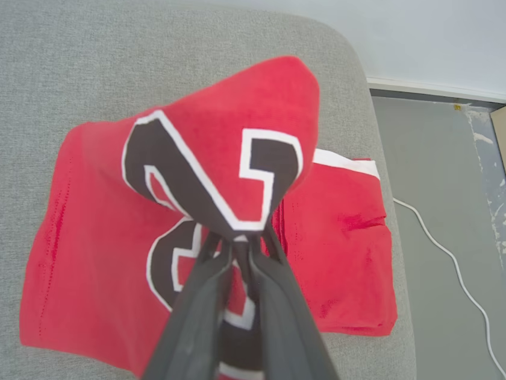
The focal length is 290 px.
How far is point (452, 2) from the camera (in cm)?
47.4
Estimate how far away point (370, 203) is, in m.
0.289
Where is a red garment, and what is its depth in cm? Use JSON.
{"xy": [88, 261], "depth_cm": 22.1}
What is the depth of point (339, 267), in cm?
25.3
